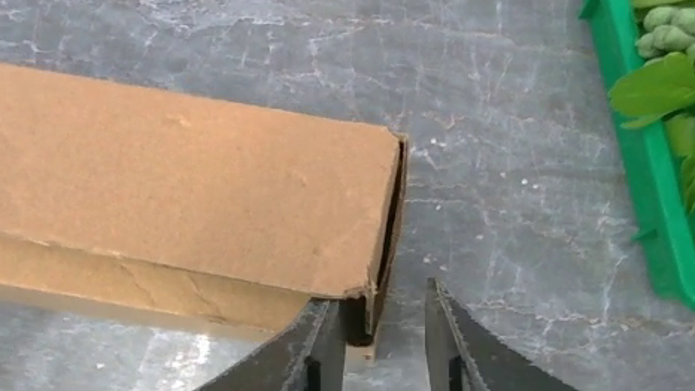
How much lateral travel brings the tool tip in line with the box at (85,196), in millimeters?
Just about 74 mm to the left.

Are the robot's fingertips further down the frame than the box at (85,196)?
Yes.

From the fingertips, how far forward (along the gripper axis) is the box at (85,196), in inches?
That'd be 0.7 in.

